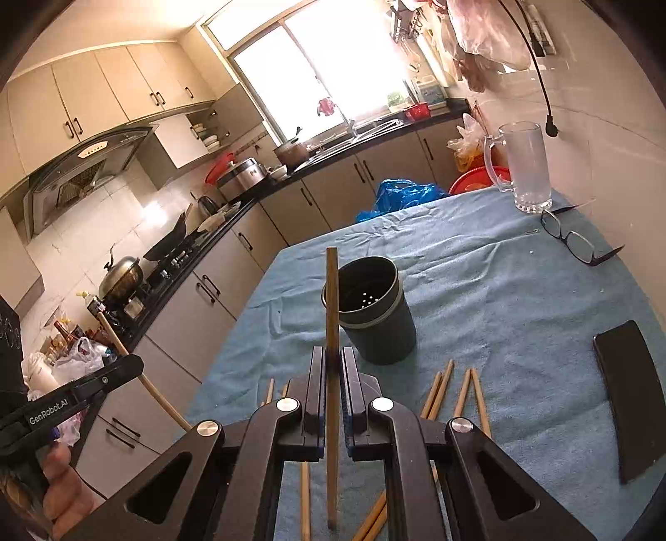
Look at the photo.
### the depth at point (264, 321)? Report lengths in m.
The depth is 0.473 meters.

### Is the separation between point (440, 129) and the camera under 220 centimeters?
Yep

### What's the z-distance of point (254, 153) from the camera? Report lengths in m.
Its depth is about 1.880 meters.

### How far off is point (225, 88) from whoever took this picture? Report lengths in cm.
Roughly 150.4 centimeters from the viewpoint.

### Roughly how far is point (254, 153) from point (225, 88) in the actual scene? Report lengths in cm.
About 68.3 centimeters apart.

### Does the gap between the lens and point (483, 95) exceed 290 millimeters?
Yep

